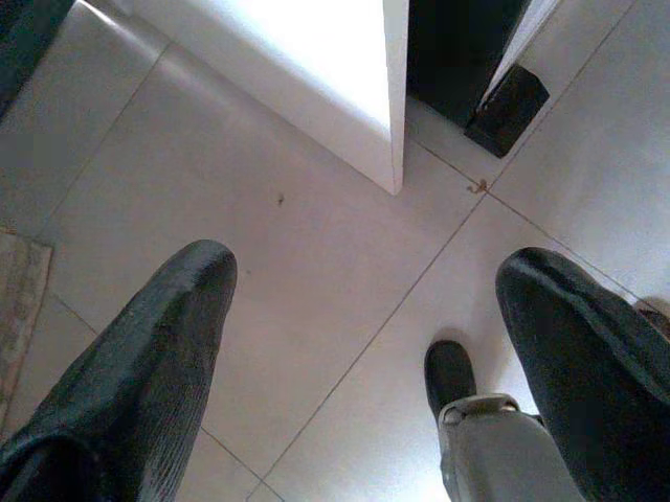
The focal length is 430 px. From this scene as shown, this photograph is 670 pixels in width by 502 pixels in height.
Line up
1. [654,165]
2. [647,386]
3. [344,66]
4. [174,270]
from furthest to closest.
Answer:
[654,165] → [344,66] → [174,270] → [647,386]

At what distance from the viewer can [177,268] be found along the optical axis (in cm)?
8.5

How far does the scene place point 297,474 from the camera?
0.67 m

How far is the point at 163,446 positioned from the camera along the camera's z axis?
0.07 metres

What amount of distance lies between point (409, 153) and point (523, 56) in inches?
8.59

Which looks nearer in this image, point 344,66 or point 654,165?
point 344,66

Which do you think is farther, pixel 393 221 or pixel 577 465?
pixel 393 221

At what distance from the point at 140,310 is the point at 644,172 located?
716 millimetres

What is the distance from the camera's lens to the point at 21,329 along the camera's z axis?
0.76 meters

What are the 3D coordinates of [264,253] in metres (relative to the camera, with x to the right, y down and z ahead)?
(-0.114, 0.000, 0.685)

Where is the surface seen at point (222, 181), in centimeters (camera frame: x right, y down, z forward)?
(-18.7, -11.9, 70.5)

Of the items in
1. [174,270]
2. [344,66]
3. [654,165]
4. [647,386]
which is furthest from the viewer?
[654,165]

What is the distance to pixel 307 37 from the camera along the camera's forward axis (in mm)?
256

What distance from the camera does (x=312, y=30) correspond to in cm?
23.9

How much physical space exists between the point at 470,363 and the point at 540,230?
0.22 metres

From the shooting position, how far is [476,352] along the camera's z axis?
626 mm

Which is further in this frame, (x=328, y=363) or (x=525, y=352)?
(x=328, y=363)

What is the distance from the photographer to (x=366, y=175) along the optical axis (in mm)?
641

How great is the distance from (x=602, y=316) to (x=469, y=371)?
0.58 meters

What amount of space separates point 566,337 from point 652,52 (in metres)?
0.73

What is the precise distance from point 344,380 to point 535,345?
0.59 m

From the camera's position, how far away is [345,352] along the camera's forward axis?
65.4cm

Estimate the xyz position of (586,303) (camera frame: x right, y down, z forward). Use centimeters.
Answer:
(4.4, 0.9, 7.5)
